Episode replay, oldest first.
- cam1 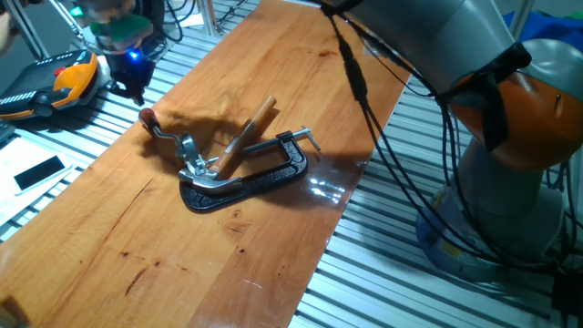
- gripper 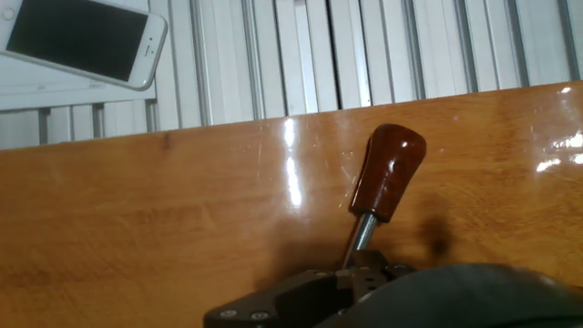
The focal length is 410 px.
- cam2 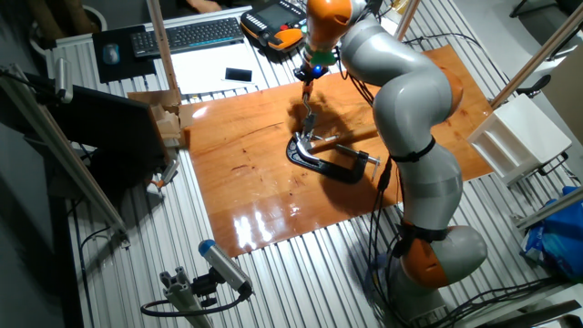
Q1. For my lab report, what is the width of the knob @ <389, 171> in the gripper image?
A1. 37 millimeters

